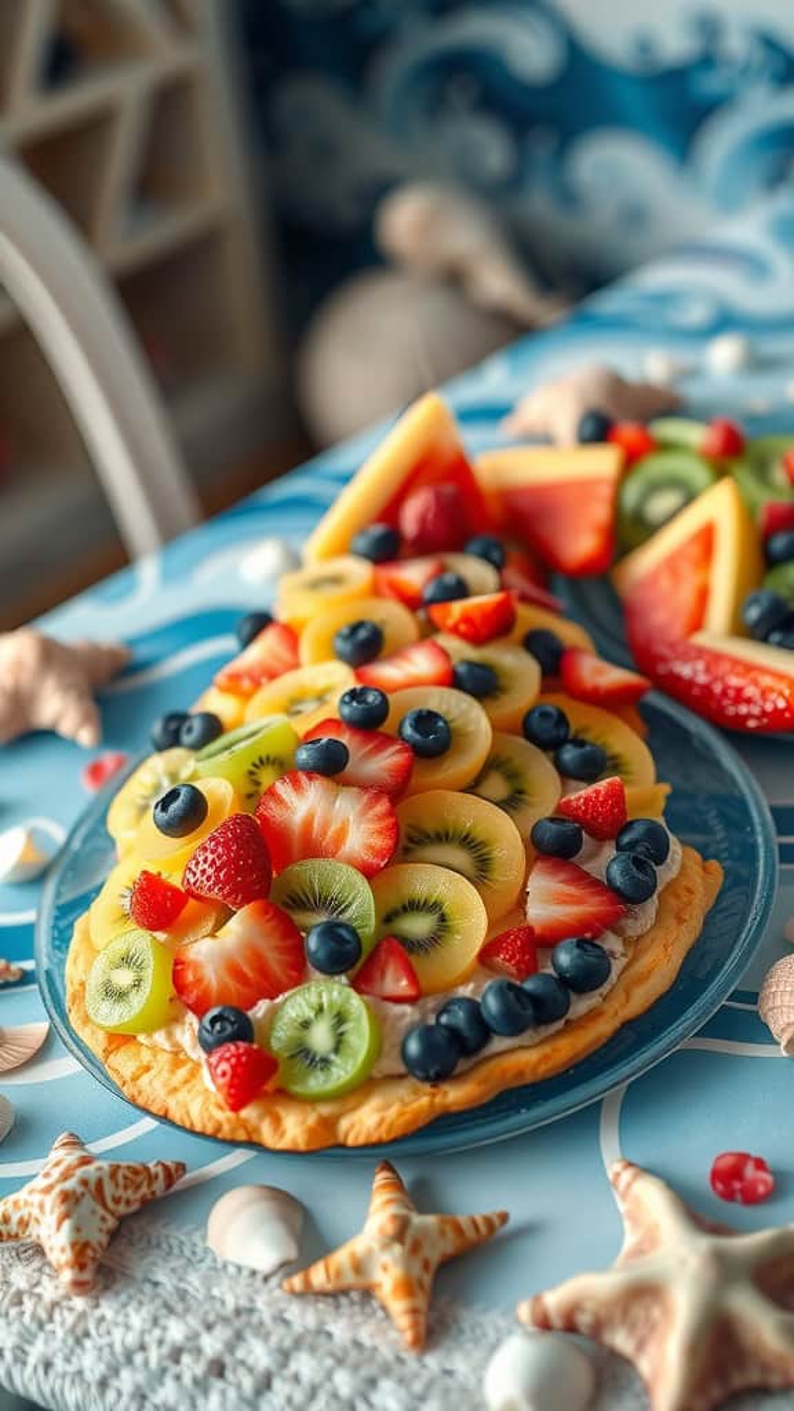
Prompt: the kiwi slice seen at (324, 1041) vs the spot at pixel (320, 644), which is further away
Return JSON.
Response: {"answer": "spot at pixel (320, 644)"}

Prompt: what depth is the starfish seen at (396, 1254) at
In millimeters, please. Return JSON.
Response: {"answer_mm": 704}

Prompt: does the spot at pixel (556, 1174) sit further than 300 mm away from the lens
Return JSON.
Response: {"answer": true}

